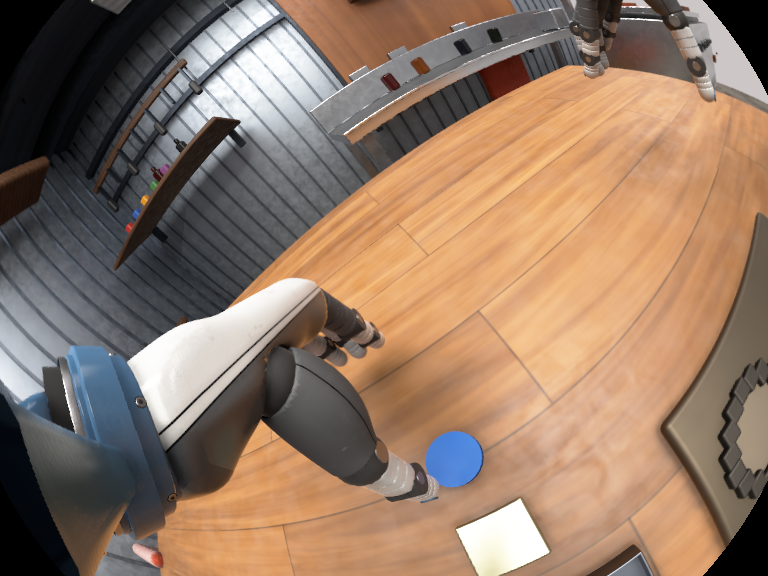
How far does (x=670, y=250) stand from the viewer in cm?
16.5

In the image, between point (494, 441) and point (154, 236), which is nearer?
point (494, 441)

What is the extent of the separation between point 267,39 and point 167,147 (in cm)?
137.6

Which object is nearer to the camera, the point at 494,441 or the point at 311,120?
the point at 494,441

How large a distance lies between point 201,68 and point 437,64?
6.864 ft

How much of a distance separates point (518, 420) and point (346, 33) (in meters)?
2.73

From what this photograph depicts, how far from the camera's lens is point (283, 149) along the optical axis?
81.75 inches

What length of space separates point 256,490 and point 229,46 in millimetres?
2937

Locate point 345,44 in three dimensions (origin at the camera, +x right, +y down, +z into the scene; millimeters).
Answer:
(-340, -2149, 1550)

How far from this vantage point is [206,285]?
2.52 metres

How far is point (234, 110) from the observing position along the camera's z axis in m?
1.69

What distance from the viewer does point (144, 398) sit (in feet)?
0.15

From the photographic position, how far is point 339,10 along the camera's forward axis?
1.31 meters

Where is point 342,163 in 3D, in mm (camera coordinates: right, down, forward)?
(-410, -1230, 2336)

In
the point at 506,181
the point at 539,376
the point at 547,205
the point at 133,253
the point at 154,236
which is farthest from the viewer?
the point at 154,236

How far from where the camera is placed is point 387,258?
0.46 metres

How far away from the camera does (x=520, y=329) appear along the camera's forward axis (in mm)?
247

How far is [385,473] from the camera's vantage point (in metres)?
0.11

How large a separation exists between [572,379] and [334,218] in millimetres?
694

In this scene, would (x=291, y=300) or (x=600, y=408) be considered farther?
(x=600, y=408)

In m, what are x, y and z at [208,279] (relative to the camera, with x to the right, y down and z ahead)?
(-2.034, -0.098, 2.527)

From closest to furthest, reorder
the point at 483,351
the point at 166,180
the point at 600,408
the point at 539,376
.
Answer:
the point at 600,408
the point at 539,376
the point at 483,351
the point at 166,180

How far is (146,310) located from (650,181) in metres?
2.86
